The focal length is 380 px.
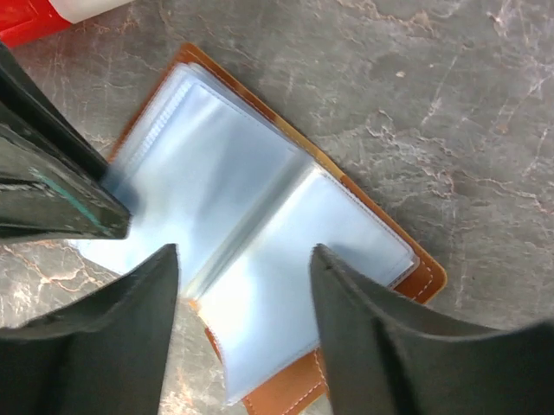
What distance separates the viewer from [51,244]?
231mm

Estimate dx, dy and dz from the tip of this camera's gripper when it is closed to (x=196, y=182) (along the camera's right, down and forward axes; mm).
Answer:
(-19, -27, 0)

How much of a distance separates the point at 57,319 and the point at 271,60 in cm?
14.7

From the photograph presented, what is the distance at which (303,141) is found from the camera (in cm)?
17.4

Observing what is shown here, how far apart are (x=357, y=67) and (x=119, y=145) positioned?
0.136 m

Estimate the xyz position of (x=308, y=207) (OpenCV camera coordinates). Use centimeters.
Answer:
(1.2, 0.0, 14.8)

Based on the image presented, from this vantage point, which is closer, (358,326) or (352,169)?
(358,326)

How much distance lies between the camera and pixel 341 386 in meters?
0.102

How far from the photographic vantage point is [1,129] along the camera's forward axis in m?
0.109

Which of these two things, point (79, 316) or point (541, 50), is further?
point (541, 50)

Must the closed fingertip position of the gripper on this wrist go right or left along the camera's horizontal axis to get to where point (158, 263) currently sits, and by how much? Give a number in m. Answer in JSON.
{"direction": "left", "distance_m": 0.025}

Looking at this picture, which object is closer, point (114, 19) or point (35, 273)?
point (114, 19)

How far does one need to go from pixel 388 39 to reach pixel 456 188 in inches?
2.71

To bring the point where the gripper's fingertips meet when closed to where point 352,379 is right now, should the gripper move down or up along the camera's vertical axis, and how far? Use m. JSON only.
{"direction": "down", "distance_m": 0.024}

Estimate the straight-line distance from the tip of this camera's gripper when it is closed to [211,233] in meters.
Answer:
0.018

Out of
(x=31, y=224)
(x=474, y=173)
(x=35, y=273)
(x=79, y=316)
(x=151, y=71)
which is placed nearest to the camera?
(x=79, y=316)

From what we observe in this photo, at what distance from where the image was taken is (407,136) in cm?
16.1

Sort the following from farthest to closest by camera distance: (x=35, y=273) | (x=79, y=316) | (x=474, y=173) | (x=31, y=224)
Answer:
(x=35, y=273), (x=474, y=173), (x=31, y=224), (x=79, y=316)

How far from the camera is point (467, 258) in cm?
15.5

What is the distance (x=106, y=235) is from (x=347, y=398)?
106mm

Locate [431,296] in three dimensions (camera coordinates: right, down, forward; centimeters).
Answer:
(6.4, 3.7, 15.9)

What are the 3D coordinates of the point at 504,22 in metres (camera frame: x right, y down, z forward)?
(0.086, -0.070, 0.148)

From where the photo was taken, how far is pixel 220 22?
0.613 feet

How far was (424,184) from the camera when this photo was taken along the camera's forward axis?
0.159 meters

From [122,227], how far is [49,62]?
0.153 m

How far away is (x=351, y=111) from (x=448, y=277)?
3.17 inches

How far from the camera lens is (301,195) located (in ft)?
0.487
